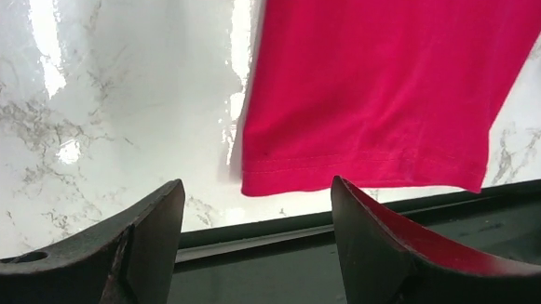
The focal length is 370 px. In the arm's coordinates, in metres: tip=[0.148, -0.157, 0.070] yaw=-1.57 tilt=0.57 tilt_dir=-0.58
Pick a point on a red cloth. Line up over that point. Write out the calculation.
Red cloth: pixel (404, 23)
Spot straight below the gripper: (219, 135)
Gap right in the image ≈ 0.109 m
Gap up in the image ≈ 0.057 m
Image right, in the arm's axes = (cos(yaw), sin(yaw)) = (cos(-1.57), sin(-1.57)) = (0.001, -1.000)
Image up, in the arm's axes = (-sin(yaw), cos(yaw)) = (1.000, 0.001)
Move = gap right · image right + gap up · image up = 0.109 · (0.001, -1.000) + 0.057 · (1.000, 0.001) = (0.057, -0.109) m
Target = tip + move = (0.148, -0.157) + (0.057, -0.109) = (0.205, -0.266) m
Length of the move = √(0.057² + (-0.109)²) = 0.123 m
Lined up to begin with (within 0.02 m)? 0.123 ≥ 0.02, so no
